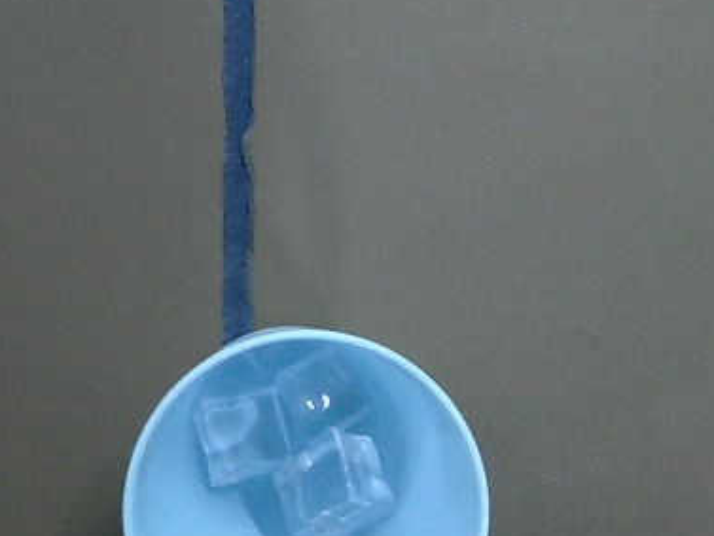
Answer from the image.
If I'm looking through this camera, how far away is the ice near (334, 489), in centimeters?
25.6 centimeters
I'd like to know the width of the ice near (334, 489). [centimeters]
3.2 centimeters
